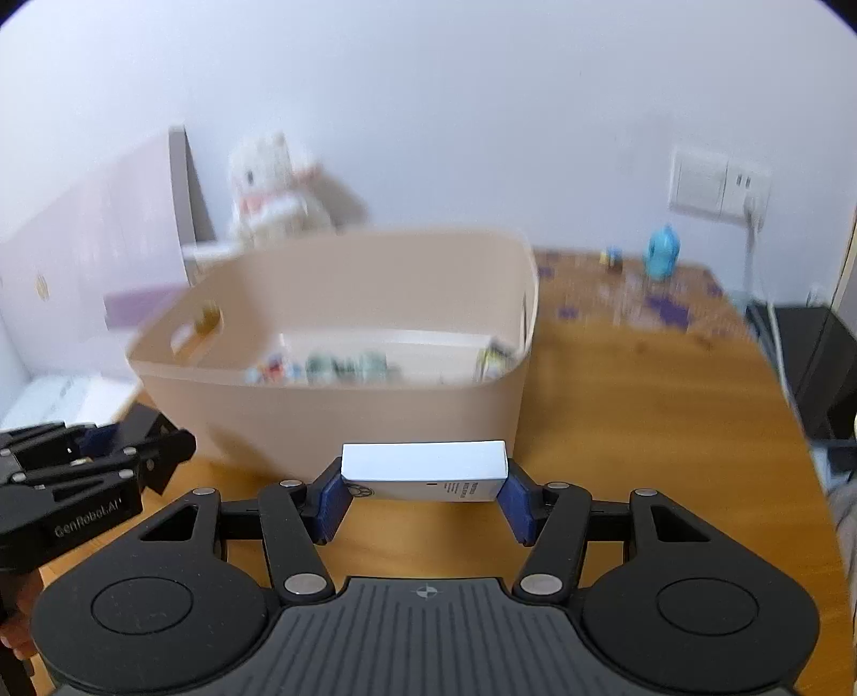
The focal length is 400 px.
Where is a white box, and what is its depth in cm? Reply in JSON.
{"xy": [450, 472], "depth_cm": 11.8}
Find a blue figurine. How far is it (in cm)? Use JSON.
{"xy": [664, 245], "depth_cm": 43.8}
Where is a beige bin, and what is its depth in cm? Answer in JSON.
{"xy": [418, 295], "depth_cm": 37.5}
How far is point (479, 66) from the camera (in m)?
0.406
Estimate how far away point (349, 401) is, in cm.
19.4
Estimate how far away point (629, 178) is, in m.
0.457
